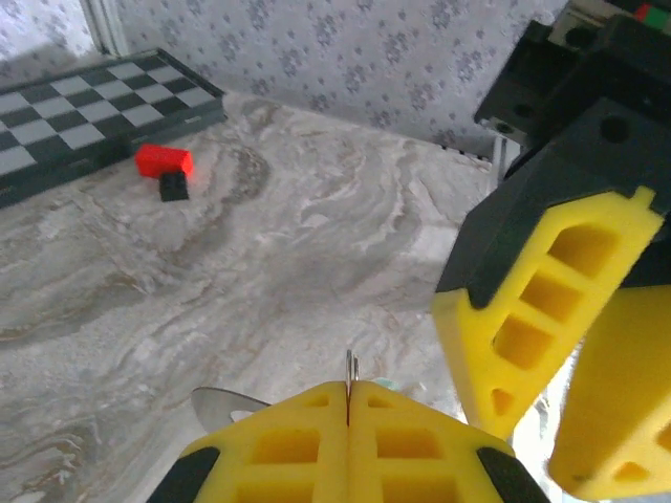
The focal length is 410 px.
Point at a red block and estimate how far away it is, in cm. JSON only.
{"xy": [154, 159], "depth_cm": 50.2}
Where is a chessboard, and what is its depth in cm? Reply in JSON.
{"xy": [70, 125], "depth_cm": 51.0}
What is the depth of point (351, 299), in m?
0.434
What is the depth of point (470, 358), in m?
0.092
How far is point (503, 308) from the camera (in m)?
0.085
